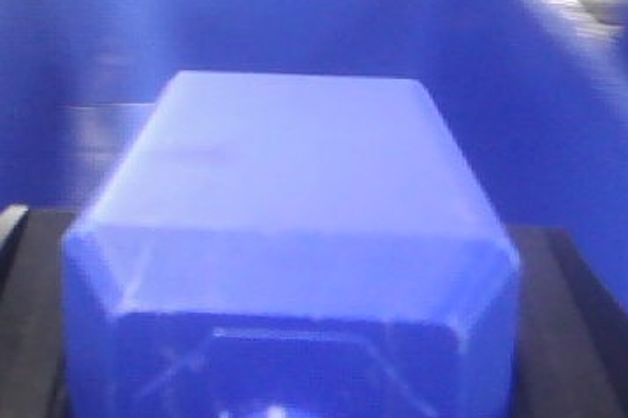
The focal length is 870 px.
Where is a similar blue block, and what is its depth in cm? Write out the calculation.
Position in the image: (291, 301)
Edges: (65, 310), (513, 314)
Size in pixels = √((513 − 65)² + (314 − 310)²) = 448 px
True size ≈ 4.1 cm
Distance from the camera = focal length × true size ÷ size in pixels = 870 × 4.1 ÷ 448 = 8.0 cm
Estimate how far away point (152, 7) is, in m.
0.67
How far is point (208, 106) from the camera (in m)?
0.11
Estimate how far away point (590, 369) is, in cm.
8.3
